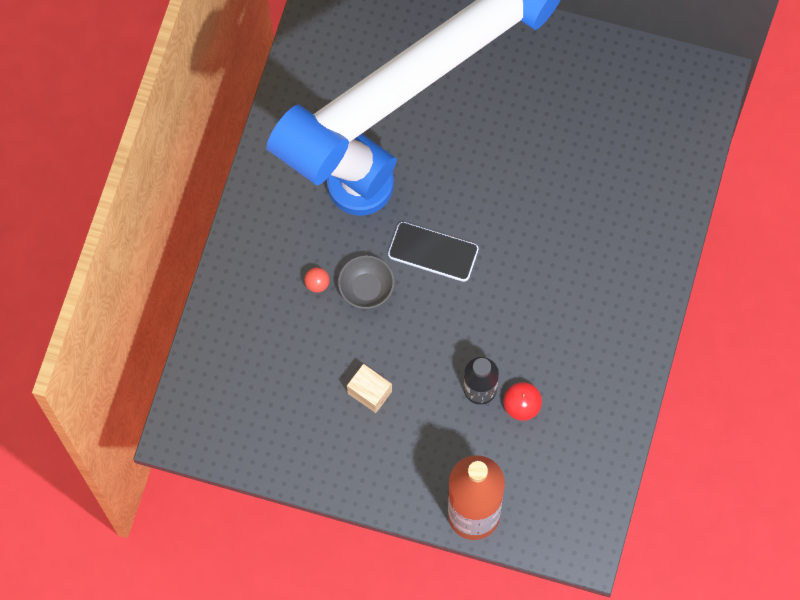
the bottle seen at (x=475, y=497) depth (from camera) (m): 3.62
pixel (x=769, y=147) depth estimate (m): 4.85
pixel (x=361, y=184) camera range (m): 3.92
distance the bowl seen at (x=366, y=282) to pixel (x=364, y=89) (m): 0.47
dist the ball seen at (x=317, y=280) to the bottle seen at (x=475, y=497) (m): 0.55
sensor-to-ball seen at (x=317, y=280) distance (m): 3.96
